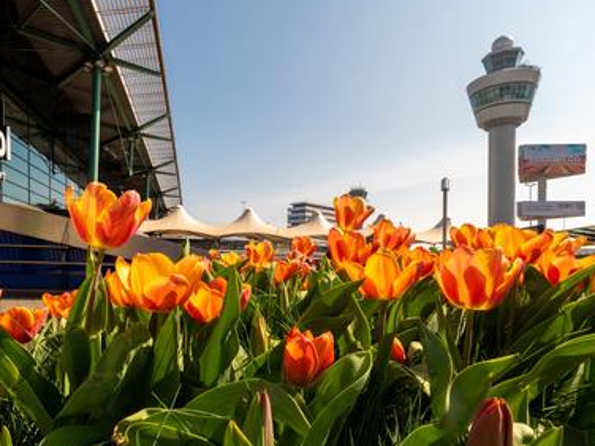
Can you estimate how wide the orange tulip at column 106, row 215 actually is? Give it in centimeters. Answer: About 7.1 centimeters across.
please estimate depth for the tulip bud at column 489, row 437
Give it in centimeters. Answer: Its depth is about 40.3 centimeters.
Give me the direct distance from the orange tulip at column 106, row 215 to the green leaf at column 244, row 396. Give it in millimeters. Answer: Roughly 201 millimeters in a straight line.
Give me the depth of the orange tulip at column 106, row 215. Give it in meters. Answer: I'd say 0.495 meters.
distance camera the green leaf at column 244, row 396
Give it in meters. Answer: Looks like 0.448 meters.
